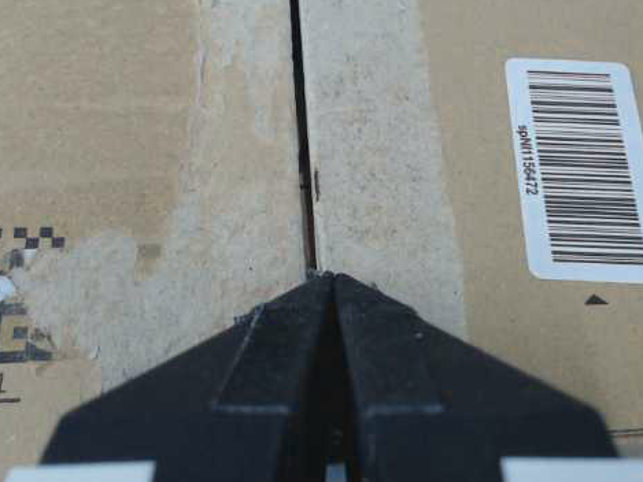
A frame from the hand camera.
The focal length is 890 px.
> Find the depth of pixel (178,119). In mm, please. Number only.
205
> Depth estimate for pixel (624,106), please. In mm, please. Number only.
206
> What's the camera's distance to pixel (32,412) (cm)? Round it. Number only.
17
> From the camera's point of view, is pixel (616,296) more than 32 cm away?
No
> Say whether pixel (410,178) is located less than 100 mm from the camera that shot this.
No
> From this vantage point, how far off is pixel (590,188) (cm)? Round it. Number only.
19
